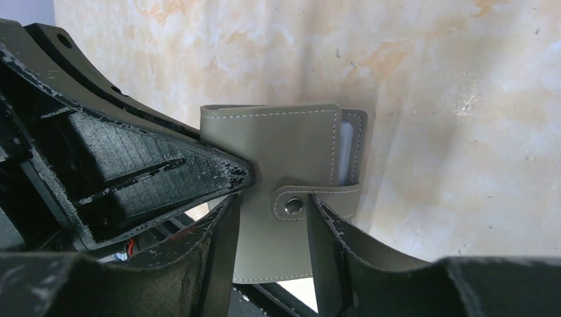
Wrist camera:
Input: How far away does the spot at pixel (55, 138) sit from the point where this was shot? Roughly is fine.
Output: 120 millimeters
Input: At what distance from the camera does the spot at pixel (393, 139) appear? Roughly is fine.
Output: 154 millimeters
Input: How far is the spot at pixel (444, 290) from the spot at pixel (393, 139)? Roughly is fine.
Output: 131 millimeters
